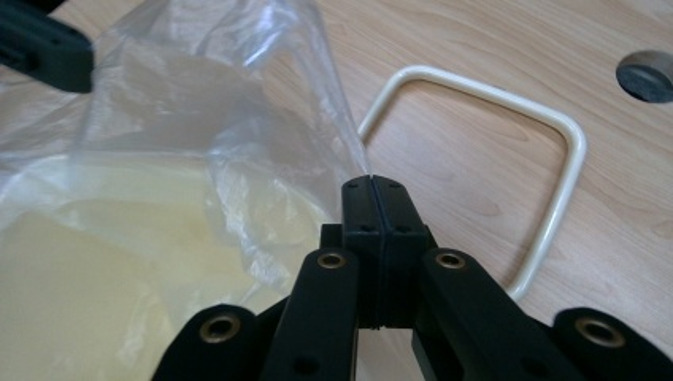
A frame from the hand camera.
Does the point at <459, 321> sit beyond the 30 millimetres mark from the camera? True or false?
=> true
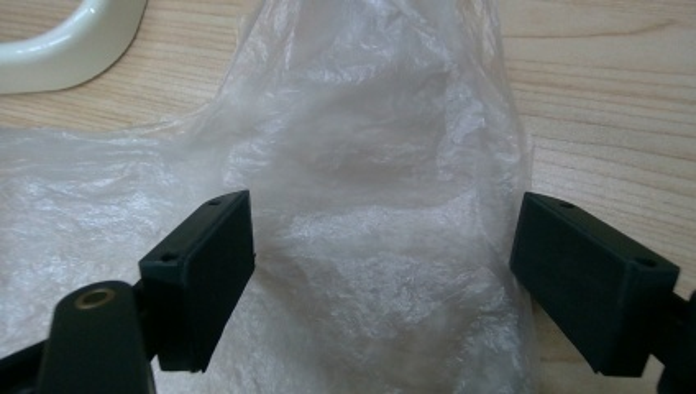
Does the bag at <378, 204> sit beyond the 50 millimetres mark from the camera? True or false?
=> true
